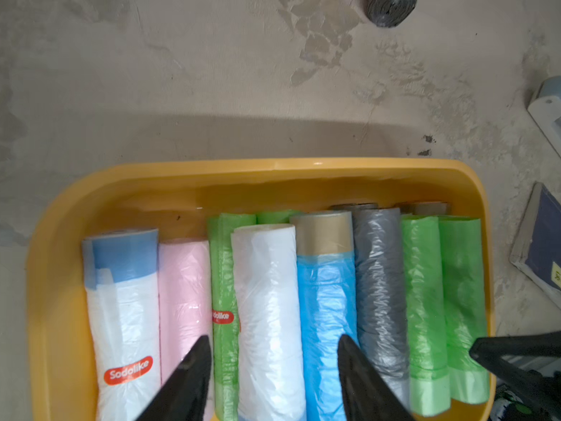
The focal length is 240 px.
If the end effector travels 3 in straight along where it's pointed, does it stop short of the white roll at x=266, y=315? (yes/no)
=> no
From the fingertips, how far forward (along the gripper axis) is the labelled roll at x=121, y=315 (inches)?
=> 1.8
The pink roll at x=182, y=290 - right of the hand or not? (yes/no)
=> no
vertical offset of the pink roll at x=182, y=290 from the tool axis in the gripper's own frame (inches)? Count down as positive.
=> 1.5
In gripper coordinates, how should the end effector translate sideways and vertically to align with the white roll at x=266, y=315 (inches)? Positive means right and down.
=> (-0.2, 1.4)
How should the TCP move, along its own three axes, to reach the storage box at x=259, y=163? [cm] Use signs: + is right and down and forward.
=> (-1.1, -4.2, 8.8)
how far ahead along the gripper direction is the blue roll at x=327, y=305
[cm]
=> 5.5
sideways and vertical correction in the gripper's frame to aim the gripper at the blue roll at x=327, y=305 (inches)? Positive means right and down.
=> (1.4, 1.6)
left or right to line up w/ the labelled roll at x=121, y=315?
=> left
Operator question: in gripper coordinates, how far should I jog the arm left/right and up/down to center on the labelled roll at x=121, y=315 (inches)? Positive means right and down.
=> (-3.9, 1.5)
